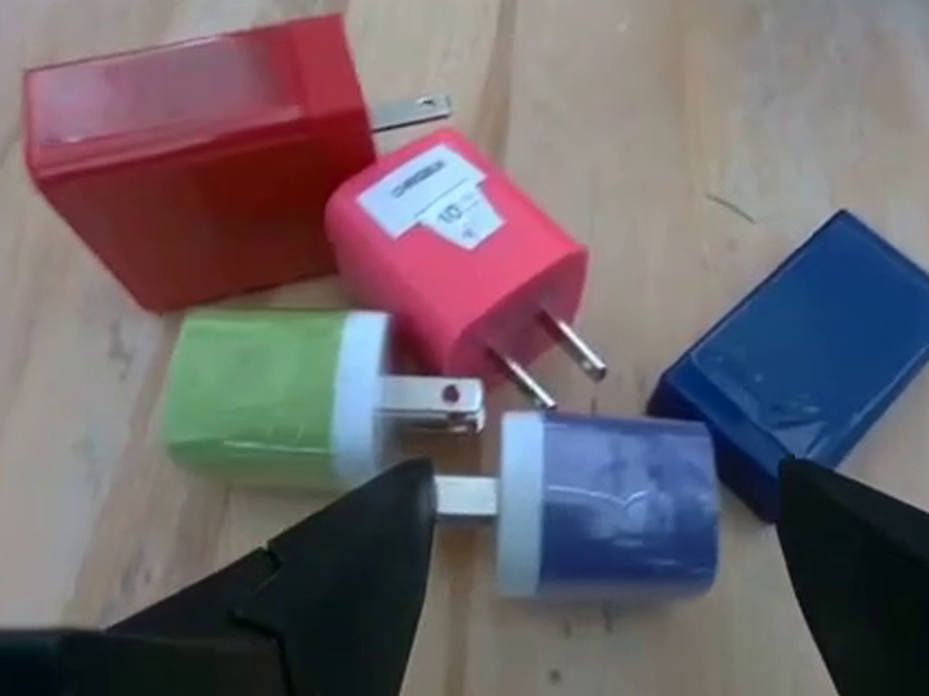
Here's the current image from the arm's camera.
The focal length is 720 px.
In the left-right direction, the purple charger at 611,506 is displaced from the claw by 0.1 cm to the right.
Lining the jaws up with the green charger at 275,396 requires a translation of 5.1 cm to the left and 1.2 cm up.
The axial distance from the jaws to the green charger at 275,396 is 0.6 cm.
